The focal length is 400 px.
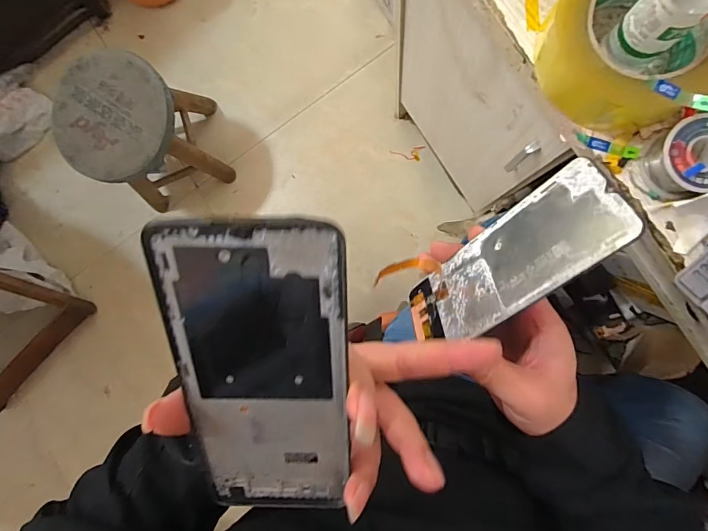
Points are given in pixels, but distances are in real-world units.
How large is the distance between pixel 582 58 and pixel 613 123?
62 mm

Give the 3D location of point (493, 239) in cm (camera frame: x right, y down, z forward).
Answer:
(9.6, -1.8, 27.7)

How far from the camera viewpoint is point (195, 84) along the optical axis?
1.13 m

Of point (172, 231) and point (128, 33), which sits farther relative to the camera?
point (128, 33)

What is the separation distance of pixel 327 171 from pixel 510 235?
0.85 meters

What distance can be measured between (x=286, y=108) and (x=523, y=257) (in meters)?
1.00

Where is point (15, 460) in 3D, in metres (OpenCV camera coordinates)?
(-1.044, 0.602, 1.237)

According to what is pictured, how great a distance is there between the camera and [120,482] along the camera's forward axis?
0.29 m

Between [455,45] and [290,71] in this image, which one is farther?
[290,71]

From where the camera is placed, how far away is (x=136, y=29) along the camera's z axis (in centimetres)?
118.1

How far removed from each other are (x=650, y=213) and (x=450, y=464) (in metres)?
0.26

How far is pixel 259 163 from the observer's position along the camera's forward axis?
110.6cm

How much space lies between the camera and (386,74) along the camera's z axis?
1062 mm

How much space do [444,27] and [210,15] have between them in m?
0.90

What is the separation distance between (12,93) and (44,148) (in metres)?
0.16

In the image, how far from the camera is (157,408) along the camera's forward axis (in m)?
0.17

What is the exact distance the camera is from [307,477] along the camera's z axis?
206 millimetres

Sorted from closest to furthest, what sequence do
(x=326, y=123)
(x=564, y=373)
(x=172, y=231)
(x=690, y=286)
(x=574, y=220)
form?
(x=172, y=231) < (x=574, y=220) < (x=564, y=373) < (x=690, y=286) < (x=326, y=123)

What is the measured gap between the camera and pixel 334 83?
42.57 inches

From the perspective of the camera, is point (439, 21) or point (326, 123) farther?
point (326, 123)

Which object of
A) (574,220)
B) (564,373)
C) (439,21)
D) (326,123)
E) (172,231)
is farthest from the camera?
(326,123)

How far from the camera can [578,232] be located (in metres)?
0.23

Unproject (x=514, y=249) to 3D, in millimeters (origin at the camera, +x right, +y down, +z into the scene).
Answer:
(104, -10, 260)
